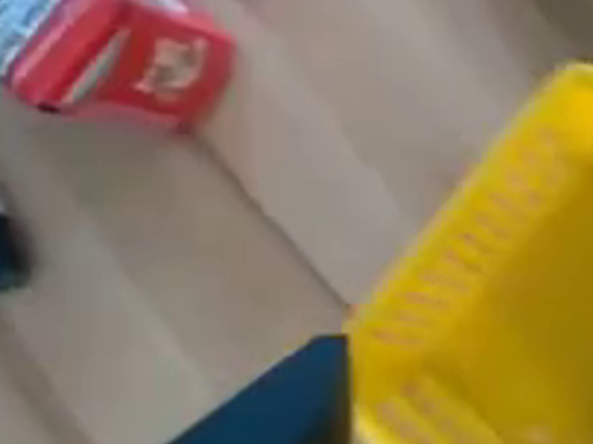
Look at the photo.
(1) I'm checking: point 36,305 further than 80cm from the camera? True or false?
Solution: false
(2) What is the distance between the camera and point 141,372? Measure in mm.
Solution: 328mm
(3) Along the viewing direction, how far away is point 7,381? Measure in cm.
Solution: 34.3cm
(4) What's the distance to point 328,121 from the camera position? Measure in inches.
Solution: 12.3in
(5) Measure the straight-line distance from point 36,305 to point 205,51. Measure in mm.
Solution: 109mm
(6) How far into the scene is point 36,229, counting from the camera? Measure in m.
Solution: 0.344m
